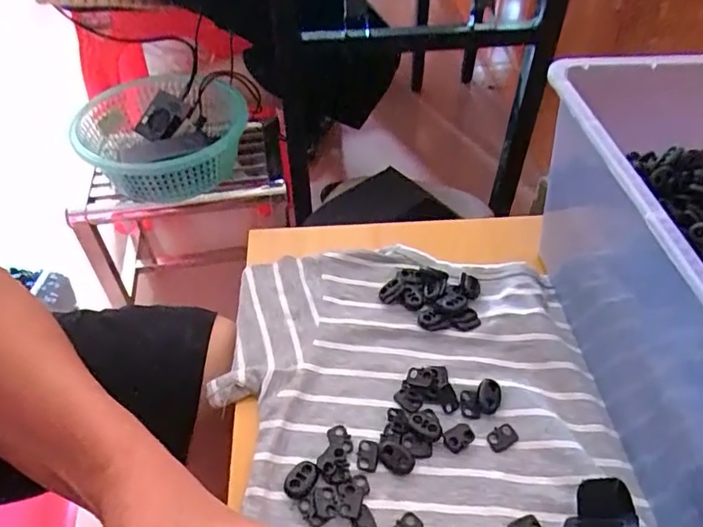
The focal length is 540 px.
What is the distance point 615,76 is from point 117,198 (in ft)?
2.307

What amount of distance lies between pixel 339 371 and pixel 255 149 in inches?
24.69

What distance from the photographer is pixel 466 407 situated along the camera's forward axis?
0.335 metres

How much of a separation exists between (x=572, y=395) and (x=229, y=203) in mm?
620

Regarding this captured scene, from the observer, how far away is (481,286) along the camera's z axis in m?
0.401

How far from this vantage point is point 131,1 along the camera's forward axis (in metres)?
0.900

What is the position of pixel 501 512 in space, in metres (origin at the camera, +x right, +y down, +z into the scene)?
(0.082, 0.136, 0.294)

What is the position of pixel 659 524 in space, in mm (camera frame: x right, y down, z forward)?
(164, 139, 286)

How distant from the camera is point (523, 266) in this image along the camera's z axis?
0.399 metres

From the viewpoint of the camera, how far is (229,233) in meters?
1.473

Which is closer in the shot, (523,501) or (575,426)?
(523,501)

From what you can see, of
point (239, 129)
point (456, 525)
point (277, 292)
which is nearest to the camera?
point (456, 525)

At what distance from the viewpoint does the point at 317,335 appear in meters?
0.374

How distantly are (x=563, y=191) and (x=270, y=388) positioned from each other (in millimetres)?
271

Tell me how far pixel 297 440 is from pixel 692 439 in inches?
8.98

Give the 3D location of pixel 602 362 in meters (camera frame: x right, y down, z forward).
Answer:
(0.166, 0.066, 0.356)

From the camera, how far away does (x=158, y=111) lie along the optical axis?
806 mm

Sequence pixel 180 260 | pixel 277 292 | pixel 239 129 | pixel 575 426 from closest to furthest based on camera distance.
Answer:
1. pixel 575 426
2. pixel 277 292
3. pixel 239 129
4. pixel 180 260

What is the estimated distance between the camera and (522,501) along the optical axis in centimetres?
29.8

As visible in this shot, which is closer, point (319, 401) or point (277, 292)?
point (319, 401)

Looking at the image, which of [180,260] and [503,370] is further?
[180,260]

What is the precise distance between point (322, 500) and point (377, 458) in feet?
0.128

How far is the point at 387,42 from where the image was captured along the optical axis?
2.371 feet
